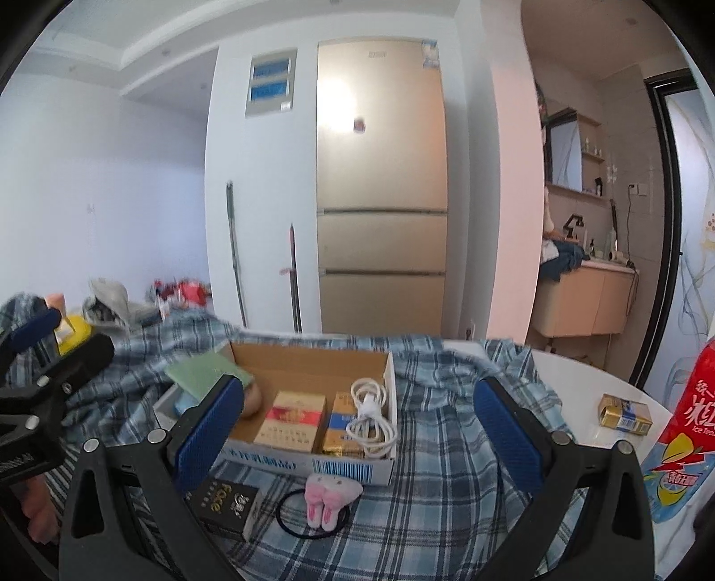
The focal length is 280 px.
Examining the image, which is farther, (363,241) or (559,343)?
(559,343)

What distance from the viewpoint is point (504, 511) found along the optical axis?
0.467ft

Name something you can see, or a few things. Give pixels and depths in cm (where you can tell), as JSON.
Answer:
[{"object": "black Face box", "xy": [226, 496], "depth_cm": 15.4}, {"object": "pink bunny hair tie", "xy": [329, 494]}, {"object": "small gold pack", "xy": [624, 414]}, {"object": "open cardboard box", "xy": [313, 463], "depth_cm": 19.2}, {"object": "blue plaid shirt", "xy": [447, 447], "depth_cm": 23.5}, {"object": "coiled white cable", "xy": [371, 418]}]

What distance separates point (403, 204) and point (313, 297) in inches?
35.66

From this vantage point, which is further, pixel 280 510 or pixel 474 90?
pixel 474 90

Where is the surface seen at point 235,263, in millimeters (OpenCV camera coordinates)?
(-794, -227, 1678)

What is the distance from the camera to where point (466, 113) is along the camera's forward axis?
4.230ft

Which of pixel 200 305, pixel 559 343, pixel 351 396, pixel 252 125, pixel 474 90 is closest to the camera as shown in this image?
pixel 351 396

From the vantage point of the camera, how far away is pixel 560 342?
1560 millimetres

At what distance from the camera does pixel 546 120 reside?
91.3 centimetres

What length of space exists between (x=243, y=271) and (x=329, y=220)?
0.921 meters

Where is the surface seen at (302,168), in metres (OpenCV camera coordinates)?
(-0.320, -0.768, 1.478)

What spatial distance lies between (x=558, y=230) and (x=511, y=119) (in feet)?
2.793

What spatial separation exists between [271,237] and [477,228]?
3.956 feet

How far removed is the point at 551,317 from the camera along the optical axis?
3.723ft

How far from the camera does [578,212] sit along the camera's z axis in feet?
4.302

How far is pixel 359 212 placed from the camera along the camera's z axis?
3.398ft

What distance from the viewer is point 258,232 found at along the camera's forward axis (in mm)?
1618
